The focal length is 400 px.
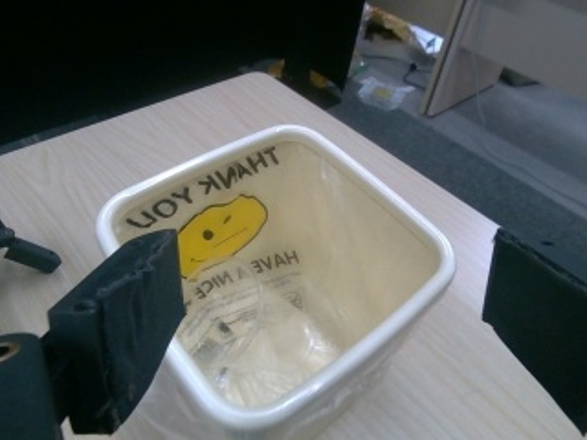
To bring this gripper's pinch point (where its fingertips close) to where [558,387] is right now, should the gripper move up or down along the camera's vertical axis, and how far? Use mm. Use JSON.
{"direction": "down", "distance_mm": 25}

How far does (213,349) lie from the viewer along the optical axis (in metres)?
0.319

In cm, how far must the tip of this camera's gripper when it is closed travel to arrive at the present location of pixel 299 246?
23.8

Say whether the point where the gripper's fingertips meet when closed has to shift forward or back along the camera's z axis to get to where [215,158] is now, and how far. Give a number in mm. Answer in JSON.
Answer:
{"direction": "forward", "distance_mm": 146}

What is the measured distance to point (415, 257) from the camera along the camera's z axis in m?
0.243

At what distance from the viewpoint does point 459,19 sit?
4.682 ft

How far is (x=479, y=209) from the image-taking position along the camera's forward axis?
4.504 feet

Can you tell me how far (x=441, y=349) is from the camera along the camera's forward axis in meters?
0.336

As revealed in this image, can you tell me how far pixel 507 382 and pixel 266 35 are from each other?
1471 millimetres

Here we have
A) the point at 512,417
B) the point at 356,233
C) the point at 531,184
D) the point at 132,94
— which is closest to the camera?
the point at 356,233

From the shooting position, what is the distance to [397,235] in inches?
9.85

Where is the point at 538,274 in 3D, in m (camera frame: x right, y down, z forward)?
(0.049, 0.011, 0.079)

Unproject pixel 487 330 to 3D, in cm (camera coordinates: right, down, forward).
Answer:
(17.2, 9.8, 35.1)

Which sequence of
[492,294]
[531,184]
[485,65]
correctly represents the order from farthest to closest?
[485,65] → [531,184] → [492,294]

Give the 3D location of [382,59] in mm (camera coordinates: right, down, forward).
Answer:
(463, -834, 2061)

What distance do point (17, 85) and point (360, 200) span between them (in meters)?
1.150

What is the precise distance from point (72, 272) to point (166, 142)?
0.203 meters

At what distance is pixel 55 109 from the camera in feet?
3.790

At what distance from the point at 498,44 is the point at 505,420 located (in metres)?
1.462

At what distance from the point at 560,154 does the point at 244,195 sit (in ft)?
5.744

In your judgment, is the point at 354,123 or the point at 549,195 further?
the point at 354,123

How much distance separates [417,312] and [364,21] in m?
2.409

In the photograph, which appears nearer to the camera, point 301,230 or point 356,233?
point 356,233

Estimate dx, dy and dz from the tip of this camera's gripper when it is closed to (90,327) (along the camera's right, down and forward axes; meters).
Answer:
(-0.041, 0.010, -0.050)

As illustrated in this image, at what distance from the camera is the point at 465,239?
0.425 metres

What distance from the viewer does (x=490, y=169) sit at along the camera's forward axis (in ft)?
4.997
